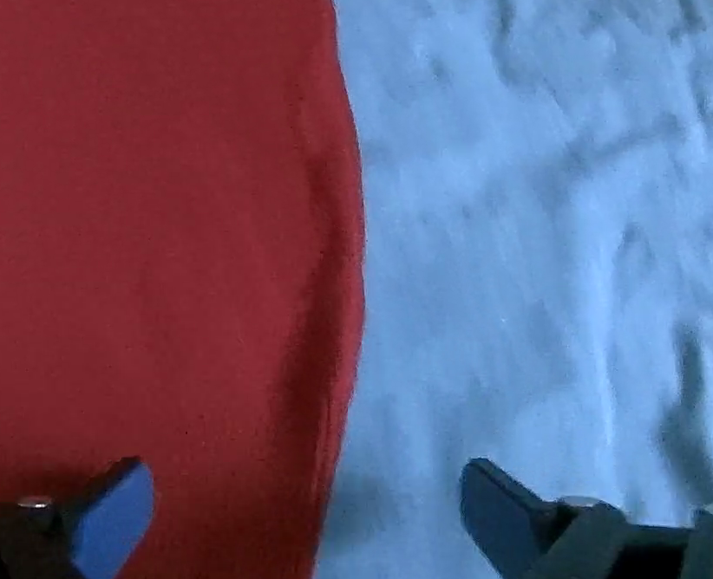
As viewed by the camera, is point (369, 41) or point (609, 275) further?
point (369, 41)

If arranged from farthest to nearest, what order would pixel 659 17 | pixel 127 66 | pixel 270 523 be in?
pixel 659 17 > pixel 127 66 > pixel 270 523

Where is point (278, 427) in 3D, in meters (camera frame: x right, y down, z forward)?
(-0.023, 0.040, 0.184)

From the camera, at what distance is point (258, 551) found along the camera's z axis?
0.539 ft

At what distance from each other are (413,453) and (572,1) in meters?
0.288

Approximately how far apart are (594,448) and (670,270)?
86 mm

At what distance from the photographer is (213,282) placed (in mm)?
211

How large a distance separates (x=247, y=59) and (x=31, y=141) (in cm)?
10.3

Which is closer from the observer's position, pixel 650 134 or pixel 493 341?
pixel 493 341

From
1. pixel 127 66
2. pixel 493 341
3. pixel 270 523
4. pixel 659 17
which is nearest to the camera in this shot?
pixel 270 523

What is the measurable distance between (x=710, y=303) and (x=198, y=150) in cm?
21.0

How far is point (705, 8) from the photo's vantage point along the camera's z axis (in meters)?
0.361

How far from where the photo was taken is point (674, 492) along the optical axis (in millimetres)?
182

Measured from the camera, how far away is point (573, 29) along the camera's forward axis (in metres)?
0.320

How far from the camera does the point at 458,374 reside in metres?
0.200

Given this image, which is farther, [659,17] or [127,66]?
[659,17]

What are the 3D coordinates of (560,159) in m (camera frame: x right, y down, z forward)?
(0.086, -0.055, 0.259)

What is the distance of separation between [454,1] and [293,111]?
0.131m

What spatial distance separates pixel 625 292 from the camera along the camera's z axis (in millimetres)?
224

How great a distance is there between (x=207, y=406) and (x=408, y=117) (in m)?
0.149

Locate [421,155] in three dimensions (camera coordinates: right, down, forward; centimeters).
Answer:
(2.6, -5.3, 25.3)

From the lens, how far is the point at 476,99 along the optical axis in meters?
0.276

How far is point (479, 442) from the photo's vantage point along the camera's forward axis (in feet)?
0.616
